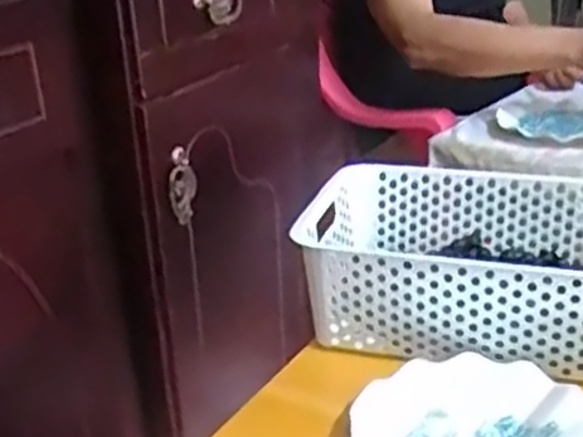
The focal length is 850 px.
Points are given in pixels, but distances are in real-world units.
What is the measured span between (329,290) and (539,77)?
2.981 feet

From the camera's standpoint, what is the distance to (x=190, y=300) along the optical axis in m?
1.079

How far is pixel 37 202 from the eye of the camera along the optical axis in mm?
899

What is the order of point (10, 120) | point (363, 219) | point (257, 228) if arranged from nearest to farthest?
point (10, 120) → point (363, 219) → point (257, 228)

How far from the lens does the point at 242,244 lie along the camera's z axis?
1110mm

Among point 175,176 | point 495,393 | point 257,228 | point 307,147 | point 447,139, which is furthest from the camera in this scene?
point 307,147

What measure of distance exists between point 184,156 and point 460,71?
547mm

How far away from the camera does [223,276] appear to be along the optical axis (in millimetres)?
1112

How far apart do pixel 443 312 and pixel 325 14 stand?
103.3cm

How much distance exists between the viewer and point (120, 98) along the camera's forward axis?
938 mm

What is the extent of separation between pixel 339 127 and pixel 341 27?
20.0cm

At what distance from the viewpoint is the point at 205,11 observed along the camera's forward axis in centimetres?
96.6

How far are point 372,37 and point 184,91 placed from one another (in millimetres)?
729

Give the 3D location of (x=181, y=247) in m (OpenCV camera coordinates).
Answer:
(-0.132, 0.036, 1.030)

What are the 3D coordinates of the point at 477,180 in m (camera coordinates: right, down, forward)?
(0.189, -0.038, 0.857)

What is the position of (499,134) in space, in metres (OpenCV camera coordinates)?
(0.310, -0.125, 1.262)

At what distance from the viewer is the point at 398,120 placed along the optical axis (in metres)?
1.388

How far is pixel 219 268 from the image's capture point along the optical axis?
43.61 inches

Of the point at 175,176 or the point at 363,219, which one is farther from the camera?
the point at 175,176

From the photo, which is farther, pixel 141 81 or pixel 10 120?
pixel 141 81

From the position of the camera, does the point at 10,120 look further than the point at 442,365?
Yes

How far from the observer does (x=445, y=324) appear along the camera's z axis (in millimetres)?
712

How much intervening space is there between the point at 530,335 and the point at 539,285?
0.160 feet
